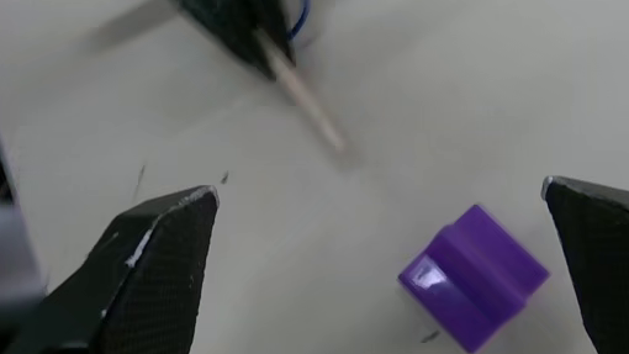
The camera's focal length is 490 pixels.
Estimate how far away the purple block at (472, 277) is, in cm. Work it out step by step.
Physical size ≈ 3.0 cm
Endpoints: (435, 316), (512, 238)
Apparent size = sqrt((512 - 435)^2 + (316 - 238)^2) = 110 px
Distance from the camera = focal length * physical size / apparent size = 490 * 3.0 / 110 = 13.4 cm
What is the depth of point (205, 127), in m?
0.183
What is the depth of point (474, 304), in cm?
12.2
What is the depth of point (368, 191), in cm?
16.4
